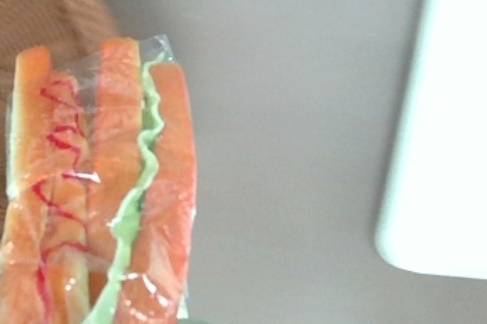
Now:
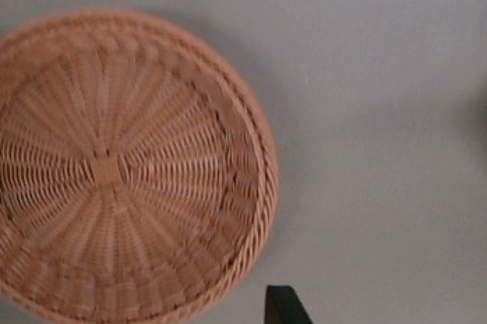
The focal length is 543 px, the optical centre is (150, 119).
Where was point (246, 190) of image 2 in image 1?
hidden
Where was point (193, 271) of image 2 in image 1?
hidden
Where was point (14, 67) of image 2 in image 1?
out of view
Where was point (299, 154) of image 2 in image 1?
hidden
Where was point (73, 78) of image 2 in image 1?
out of view
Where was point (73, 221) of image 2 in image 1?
out of view
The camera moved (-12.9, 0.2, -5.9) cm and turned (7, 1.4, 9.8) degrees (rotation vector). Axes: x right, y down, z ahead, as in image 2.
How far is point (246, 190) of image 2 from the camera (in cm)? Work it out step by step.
Match in image 1: hidden, so can't triangulate
Depth by eye ≈ 46.5 cm
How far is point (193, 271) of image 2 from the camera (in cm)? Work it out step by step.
Match in image 1: hidden, so can't triangulate
Depth by eye ≈ 49.3 cm
